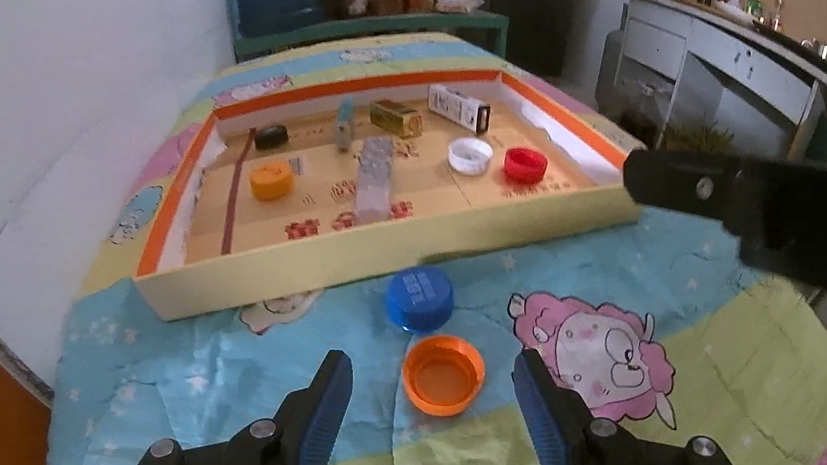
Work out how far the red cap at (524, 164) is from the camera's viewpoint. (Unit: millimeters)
Approximately 249 millimeters

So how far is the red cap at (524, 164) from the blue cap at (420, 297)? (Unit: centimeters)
Approximately 14.7 centimeters

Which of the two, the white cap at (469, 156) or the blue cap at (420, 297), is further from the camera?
The white cap

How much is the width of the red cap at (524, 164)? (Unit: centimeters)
Approximately 2.9 centimeters

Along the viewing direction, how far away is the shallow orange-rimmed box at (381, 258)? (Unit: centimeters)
Approximately 16.7 centimeters

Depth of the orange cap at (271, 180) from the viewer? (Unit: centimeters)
Approximately 20.6 centimeters

